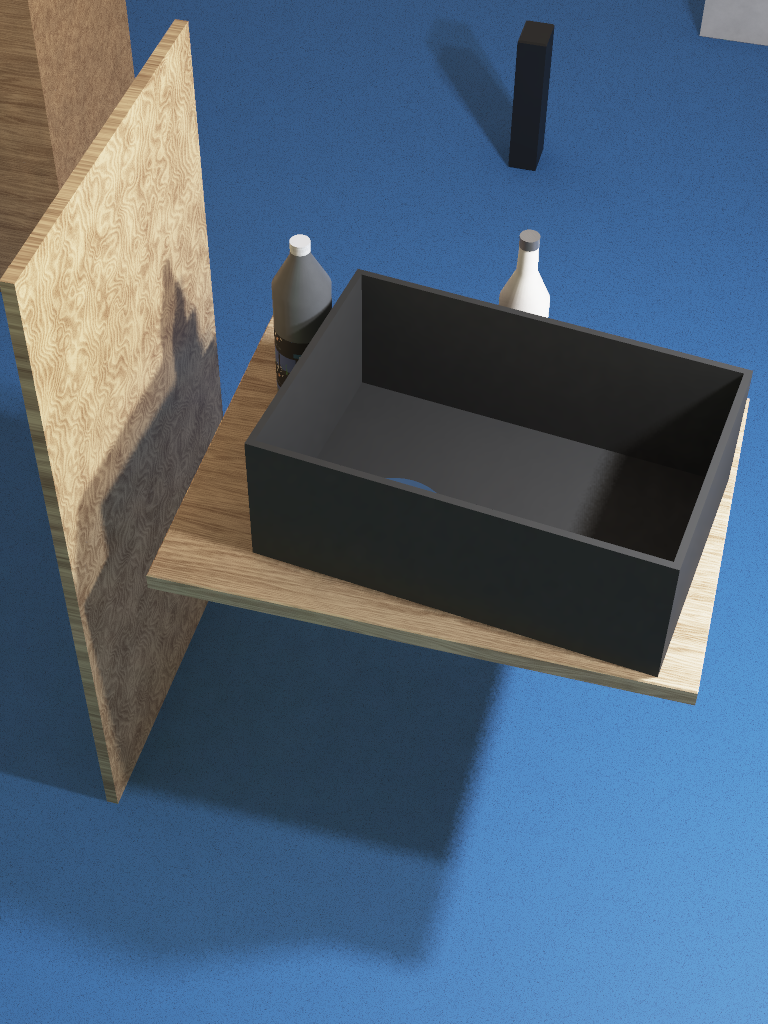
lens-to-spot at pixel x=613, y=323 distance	3.69 m
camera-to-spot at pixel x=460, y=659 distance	3.05 m
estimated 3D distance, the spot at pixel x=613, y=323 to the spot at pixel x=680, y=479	1.25 m
